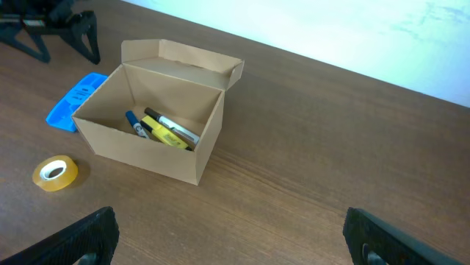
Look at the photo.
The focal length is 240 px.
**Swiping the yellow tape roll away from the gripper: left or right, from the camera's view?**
left

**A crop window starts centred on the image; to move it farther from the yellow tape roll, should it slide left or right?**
right

